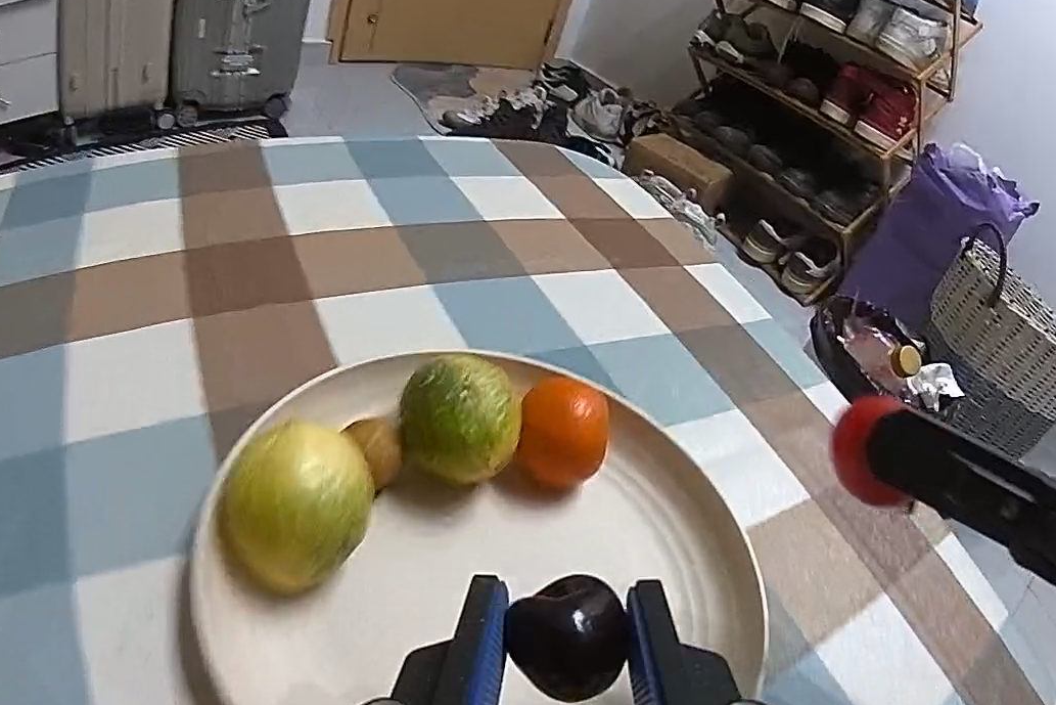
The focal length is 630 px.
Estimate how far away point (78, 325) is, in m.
0.237
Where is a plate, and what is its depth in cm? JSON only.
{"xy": [686, 497], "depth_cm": 26.1}
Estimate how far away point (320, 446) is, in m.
0.181
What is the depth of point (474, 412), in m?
0.217
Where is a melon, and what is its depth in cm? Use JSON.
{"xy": [294, 504], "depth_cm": 16.9}
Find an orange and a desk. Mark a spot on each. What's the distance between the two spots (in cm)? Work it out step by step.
Orange: pixel (565, 433), depth ≈ 23.8 cm
Desk: pixel (73, 323), depth ≈ 23.6 cm
Offset across the image ≈ 24.9 cm
Depth offset = 23.8 - 23.6 = 0.2 cm
Total distance = sqrt(offset across the image^2 + depth offset^2) = sqrt(24.9^2 + 0.2^2) = 24.9 cm
